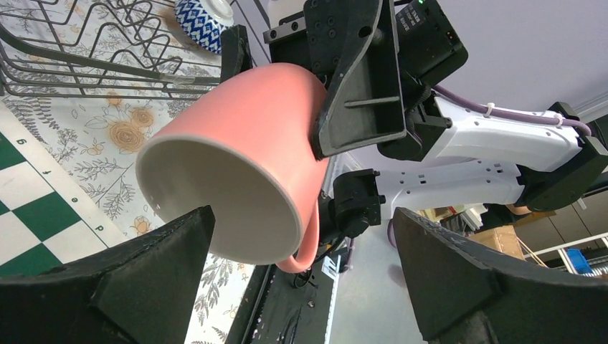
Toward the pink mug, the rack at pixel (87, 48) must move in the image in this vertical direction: down.
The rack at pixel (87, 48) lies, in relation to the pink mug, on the left side of it in the image.
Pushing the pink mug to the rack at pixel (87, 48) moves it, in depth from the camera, farther
